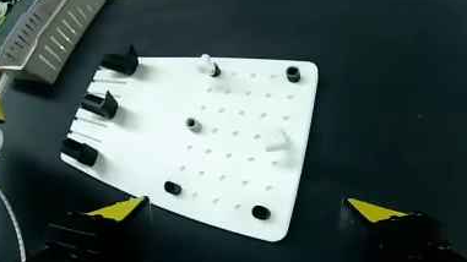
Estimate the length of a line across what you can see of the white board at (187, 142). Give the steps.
Physical size ~ 14.3 cm
Opposite edges: (170, 211), (209, 56)
Size in the image = sqrt((209 - 170)**2 + (211 - 56)**2) = 160 px
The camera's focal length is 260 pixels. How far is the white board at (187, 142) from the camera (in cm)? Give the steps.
Depth = focal length * physical size / size in the image = 260 * 14.3 / 160 = 23.2 cm
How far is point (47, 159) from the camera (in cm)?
29.5
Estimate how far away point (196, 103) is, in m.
0.25
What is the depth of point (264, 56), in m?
0.26
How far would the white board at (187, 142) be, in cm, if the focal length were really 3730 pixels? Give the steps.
Depth = focal length * physical size / size in the image = 3730 * 14.3 / 160 = 333.4 cm
